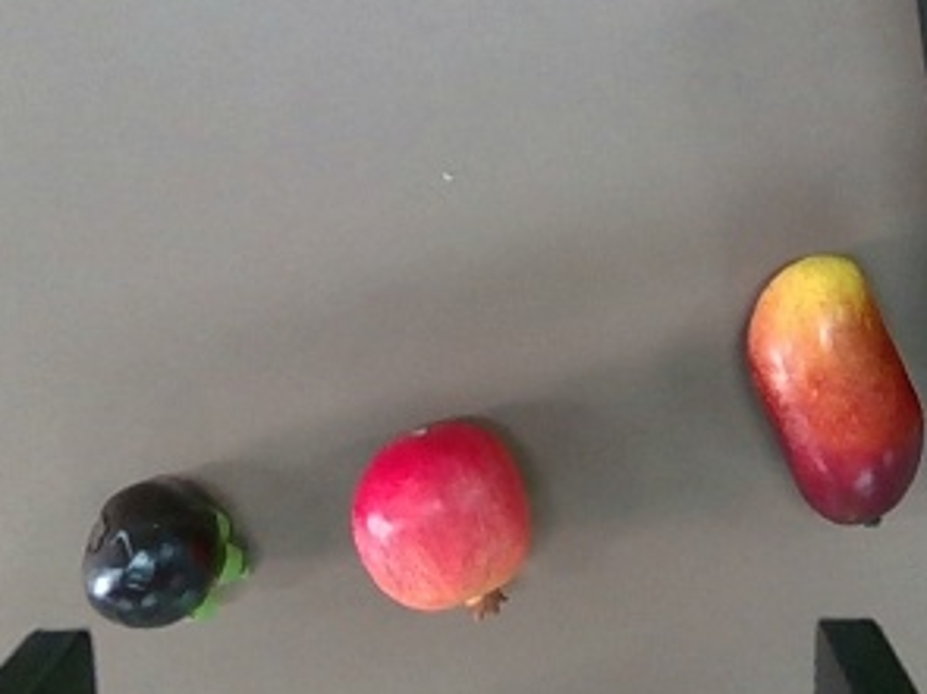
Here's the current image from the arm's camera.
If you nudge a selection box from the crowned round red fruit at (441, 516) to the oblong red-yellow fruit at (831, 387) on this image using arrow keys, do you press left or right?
right

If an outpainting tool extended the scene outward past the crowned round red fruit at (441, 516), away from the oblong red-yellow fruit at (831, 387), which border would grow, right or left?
left

